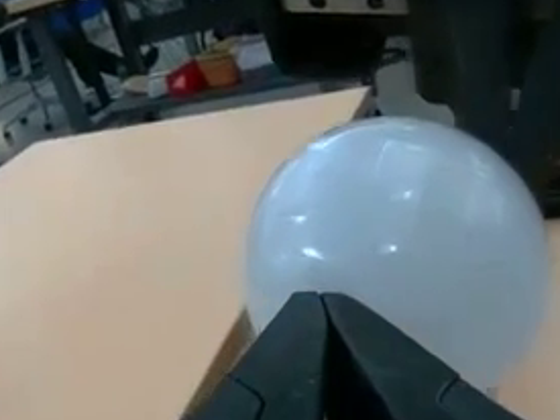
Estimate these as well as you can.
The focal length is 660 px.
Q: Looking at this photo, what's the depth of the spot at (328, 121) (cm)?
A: 101.6 centimeters.
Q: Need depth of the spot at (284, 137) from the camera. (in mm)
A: 1003 millimeters.
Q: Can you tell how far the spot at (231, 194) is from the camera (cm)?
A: 86.9 centimeters.
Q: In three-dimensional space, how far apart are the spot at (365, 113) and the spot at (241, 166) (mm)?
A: 242 millimeters.
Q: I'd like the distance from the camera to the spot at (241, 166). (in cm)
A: 94.7 centimeters.
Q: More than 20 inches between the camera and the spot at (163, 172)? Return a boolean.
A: True
